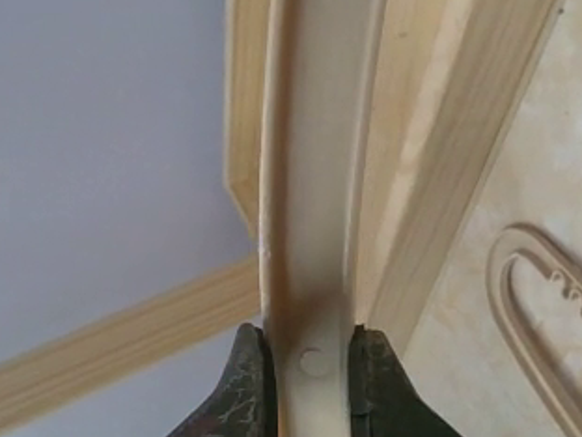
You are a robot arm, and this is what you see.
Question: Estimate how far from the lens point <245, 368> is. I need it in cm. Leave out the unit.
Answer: 11.5

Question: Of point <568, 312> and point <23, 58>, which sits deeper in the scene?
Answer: point <23, 58>

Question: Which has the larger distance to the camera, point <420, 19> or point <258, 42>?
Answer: point <258, 42>

